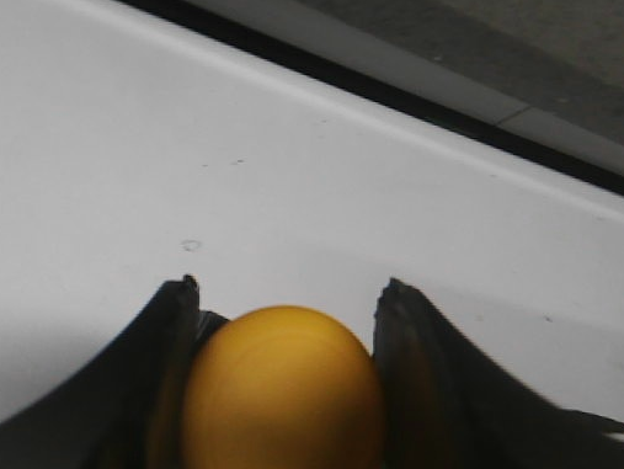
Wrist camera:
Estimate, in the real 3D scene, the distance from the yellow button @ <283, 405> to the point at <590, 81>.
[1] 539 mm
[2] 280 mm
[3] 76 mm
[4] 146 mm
[2]
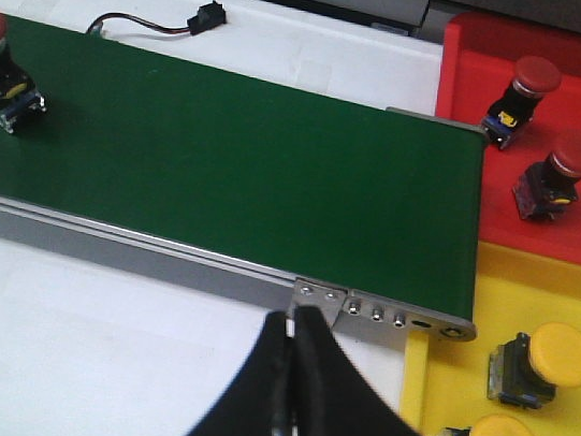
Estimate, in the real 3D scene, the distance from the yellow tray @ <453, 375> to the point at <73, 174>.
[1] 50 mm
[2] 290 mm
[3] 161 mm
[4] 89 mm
[2]
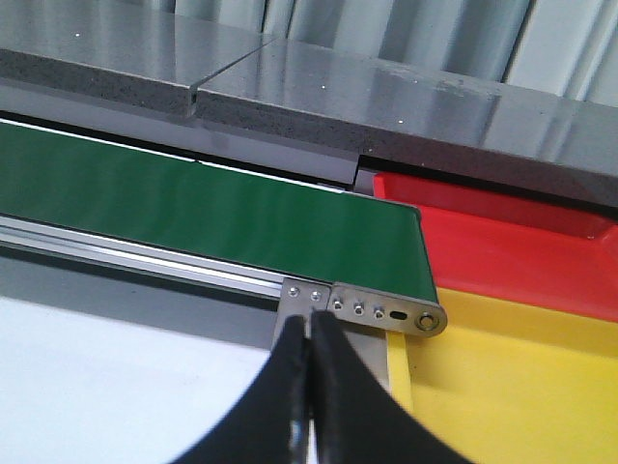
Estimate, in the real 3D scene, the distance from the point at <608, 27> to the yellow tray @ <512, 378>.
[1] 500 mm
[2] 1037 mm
[2]
